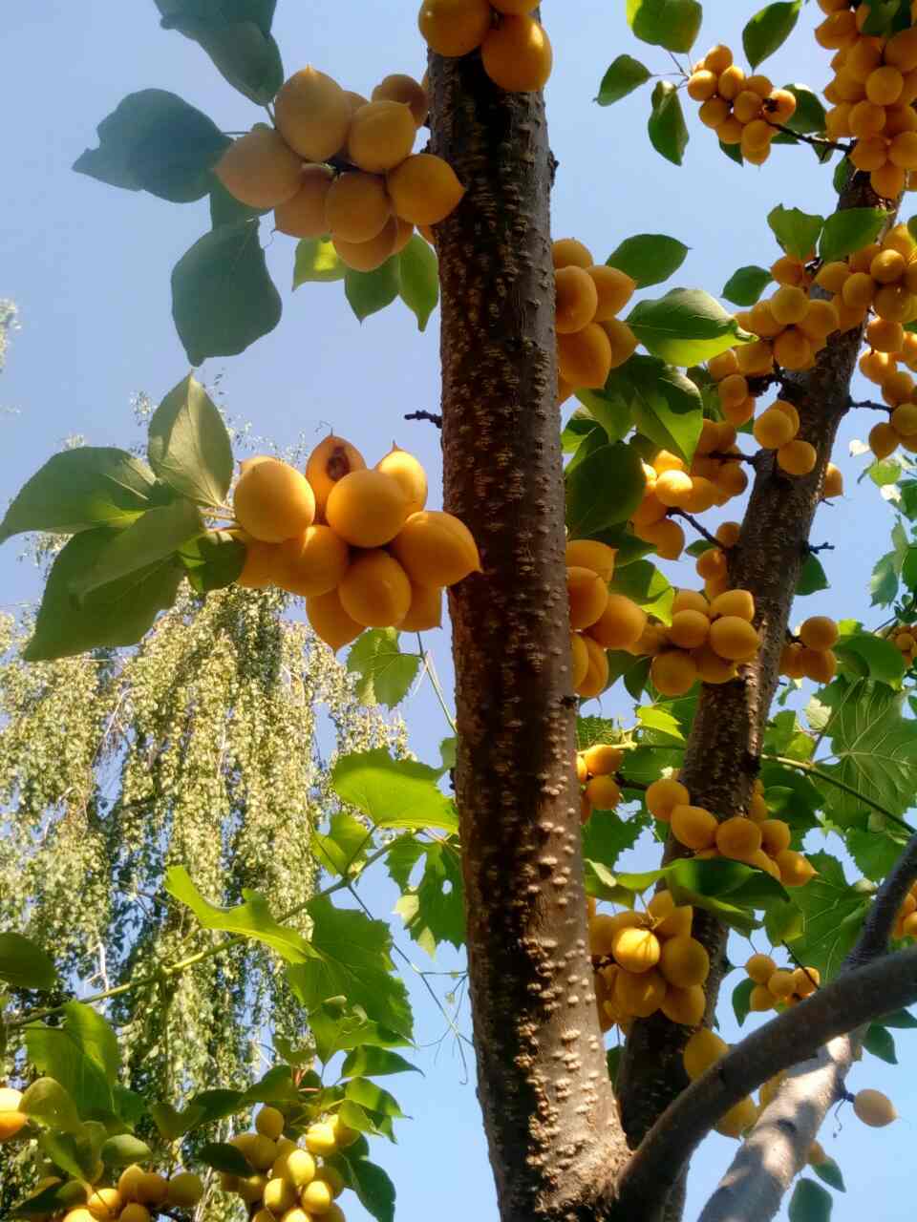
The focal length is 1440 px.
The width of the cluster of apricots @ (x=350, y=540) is 0.096m.
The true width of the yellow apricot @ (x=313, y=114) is 0.034m.
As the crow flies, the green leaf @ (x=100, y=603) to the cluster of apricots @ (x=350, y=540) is 0.108m.
